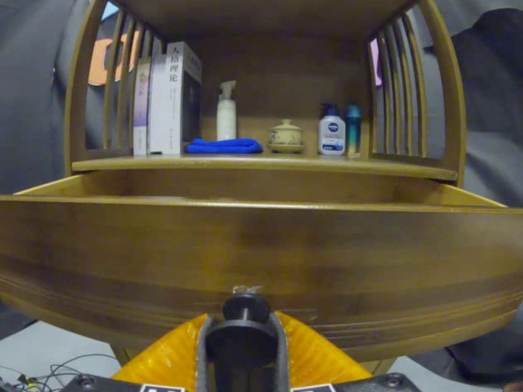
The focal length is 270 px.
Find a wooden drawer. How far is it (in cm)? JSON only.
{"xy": [388, 257], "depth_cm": 13.2}
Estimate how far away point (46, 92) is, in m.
0.80
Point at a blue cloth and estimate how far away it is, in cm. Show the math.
Location: (244, 145)
Edges: (188, 145), (260, 145)
Size in the image = 260 - 188 = 72 px
Physical size: about 13.8 cm
Depth = focal length * physical size / size in the image = 270 * 13.8 / 72 = 51.8 cm
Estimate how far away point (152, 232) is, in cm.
13.5
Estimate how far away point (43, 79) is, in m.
0.76
